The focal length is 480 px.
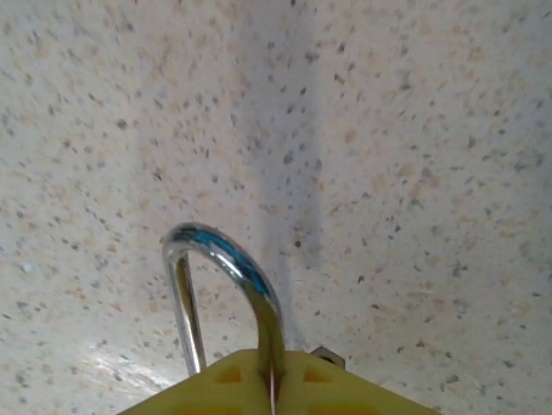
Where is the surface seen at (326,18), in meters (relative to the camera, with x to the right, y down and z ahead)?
(0.017, -0.062, 0.156)

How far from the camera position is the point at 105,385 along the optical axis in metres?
0.16

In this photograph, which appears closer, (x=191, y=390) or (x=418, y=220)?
(x=191, y=390)

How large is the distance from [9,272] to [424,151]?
152mm

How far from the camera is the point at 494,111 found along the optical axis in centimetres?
14.1

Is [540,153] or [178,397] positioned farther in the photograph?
[540,153]

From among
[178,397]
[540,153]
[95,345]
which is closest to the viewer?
[178,397]

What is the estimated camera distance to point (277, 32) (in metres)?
0.16

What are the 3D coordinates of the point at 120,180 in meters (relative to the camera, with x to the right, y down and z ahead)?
(-0.055, -0.009, 0.167)

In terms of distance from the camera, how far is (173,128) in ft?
0.54

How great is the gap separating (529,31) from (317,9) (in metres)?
0.07

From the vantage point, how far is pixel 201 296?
0.510 ft

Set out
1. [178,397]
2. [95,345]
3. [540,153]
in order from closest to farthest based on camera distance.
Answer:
[178,397]
[540,153]
[95,345]

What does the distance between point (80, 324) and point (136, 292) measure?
2.4 cm

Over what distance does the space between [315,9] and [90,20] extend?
0.281 feet

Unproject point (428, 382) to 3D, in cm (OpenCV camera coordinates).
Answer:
(4.4, 5.0, 13.7)

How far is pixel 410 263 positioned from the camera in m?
0.14

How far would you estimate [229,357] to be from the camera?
0.09m

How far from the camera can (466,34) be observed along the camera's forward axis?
146mm

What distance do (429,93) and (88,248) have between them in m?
0.12

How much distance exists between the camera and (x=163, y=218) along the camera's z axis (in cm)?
16.1

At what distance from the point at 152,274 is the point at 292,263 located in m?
0.05

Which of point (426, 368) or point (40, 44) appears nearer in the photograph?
point (426, 368)
